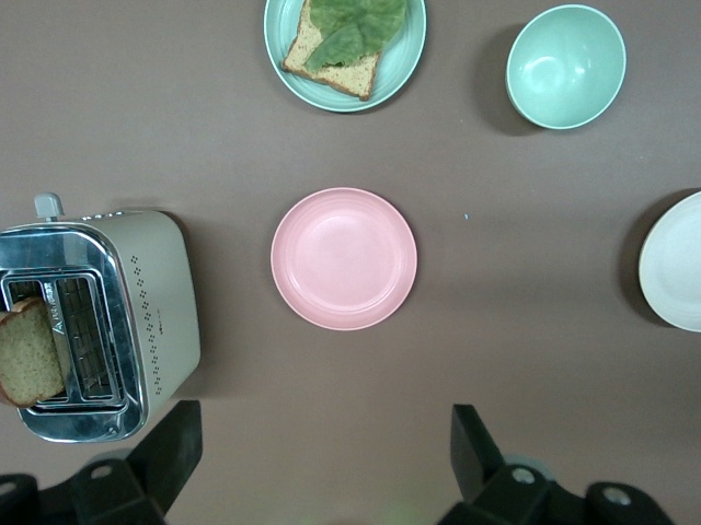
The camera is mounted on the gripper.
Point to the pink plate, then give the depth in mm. 343,257, 598 mm
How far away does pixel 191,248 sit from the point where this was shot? about 605 mm
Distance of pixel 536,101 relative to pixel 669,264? about 281 mm
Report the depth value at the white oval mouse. not found
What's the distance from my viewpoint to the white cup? no white cup in this image
